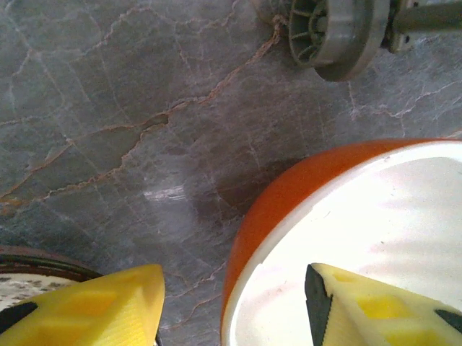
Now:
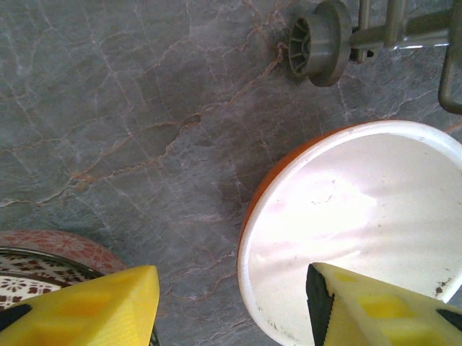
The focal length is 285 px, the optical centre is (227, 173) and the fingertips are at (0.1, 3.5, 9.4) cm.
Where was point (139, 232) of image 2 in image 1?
[93, 262]
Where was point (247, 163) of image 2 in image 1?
[231, 174]
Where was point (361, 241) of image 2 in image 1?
[360, 258]
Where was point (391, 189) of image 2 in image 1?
[400, 203]
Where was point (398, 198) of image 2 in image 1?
[406, 214]
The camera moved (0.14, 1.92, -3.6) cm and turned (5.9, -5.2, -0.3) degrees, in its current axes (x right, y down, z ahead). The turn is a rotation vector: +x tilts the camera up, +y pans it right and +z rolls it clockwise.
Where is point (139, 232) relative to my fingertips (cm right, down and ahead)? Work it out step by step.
Same point in image 1: (93, 262)
Lens distortion: small
Corrected for the turn = (93, 262) rotated by (-5.9, 5.2, 0.3) degrees = (119, 291)
Parallax in y = 291 - 232 = 59 px
Pixels from centre = 291 - 173 = 118 px
Depth = (focal length * move down - pixels from centre * move ahead) / parallax = (285 * 1.92 - 118 * (-3.6)) / 59 = (547.2 - (-424.8)) / 59 = 972 / 59 = 16.5 cm
Right of the camera = (x - centre x) * depth / focal length = (139 - 227) * 16.5 / 285 = -5.1 cm
Down from the camera = (y - centre y) * depth / focal length = (232 - 173) * 16.5 / 285 = 3.4 cm
From the fingertips = (right, down, depth) - fingertips = (-5.1, 3.4, 16.5) - (0.1, 3.5, 9.4) = (-5.2, -0.1, 7.1) cm
Between the fingers? no
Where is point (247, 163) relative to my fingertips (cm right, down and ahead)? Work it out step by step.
Same point in image 1: (231, 174)
Lens distortion: small
Corrected for the turn = (231, 174) rotated by (-5.9, 5.2, 0.3) degrees = (257, 204)
Parallax in y = 204 - 163 = 41 px
Pixels from centre = 204 - 173 = 31 px
Depth = (focal length * move down - pixels from centre * move ahead) / parallax = (285 * 1.92 - 31 * (-3.6)) / 41 = (547.2 - (-111.6)) / 41 = 658.8 / 41 = 16.1 cm
Right of the camera = (x - centre x) * depth / focal length = (247 - 227) * 16.1 / 285 = 1.1 cm
Down from the camera = (y - centre y) * depth / focal length = (163 - 173) * 16.1 / 285 = -0.6 cm
From the fingertips = (right, down, depth) - fingertips = (1.1, -0.6, 16.1) - (0.1, 3.5, 9.4) = (1.0, -4.1, 6.7) cm
Between the fingers? no
